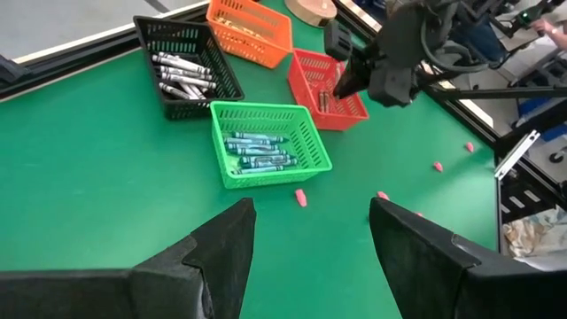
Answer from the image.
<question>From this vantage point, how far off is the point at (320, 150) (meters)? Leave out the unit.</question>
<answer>0.420</answer>
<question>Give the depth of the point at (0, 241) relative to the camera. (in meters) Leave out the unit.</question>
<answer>0.257</answer>
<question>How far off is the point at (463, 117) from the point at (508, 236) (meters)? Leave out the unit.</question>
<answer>2.042</answer>
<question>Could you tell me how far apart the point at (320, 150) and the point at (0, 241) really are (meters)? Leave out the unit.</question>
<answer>0.360</answer>
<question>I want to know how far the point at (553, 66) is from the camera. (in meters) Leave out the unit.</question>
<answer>3.245</answer>
